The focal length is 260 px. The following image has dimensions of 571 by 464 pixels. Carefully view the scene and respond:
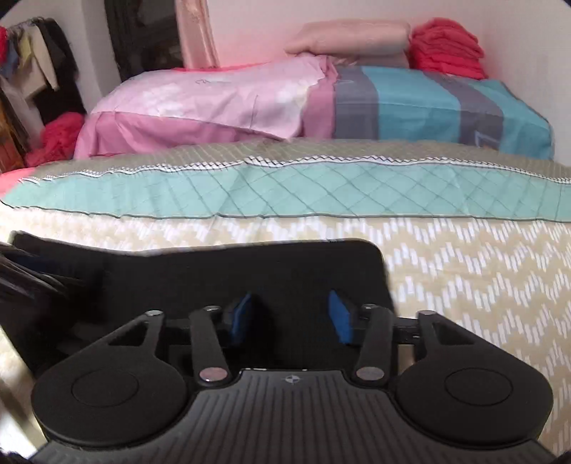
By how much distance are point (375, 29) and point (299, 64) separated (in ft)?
1.043

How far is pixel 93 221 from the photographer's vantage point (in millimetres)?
276

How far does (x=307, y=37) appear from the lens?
2.743 feet

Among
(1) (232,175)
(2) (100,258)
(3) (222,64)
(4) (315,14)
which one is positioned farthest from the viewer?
(3) (222,64)

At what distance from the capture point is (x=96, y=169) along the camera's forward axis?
359 mm

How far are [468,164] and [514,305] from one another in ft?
0.611

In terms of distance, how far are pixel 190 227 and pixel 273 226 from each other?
83 millimetres

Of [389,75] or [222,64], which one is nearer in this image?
[389,75]

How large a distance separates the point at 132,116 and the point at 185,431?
102.8 cm

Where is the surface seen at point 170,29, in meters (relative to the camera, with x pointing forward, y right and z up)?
(1.242, -0.809, 1.354)

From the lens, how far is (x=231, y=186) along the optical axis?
0.273 meters

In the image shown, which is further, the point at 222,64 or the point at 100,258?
the point at 222,64

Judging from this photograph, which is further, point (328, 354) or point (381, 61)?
point (381, 61)

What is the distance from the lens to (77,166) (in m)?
0.385

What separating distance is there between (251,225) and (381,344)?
177 mm

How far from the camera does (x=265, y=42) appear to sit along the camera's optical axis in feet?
3.539

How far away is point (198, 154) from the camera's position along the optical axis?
13.28 inches

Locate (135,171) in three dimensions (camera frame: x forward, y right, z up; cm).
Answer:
(32.8, -22.4, 8.9)

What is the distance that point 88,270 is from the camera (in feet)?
0.666

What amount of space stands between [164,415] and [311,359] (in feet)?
0.312

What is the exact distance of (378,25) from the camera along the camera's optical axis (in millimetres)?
726

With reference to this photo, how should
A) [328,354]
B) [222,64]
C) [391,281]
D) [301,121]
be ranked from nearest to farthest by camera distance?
[328,354] < [391,281] < [301,121] < [222,64]

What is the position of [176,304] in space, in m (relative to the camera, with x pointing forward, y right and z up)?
(0.158, -0.075, -0.046)
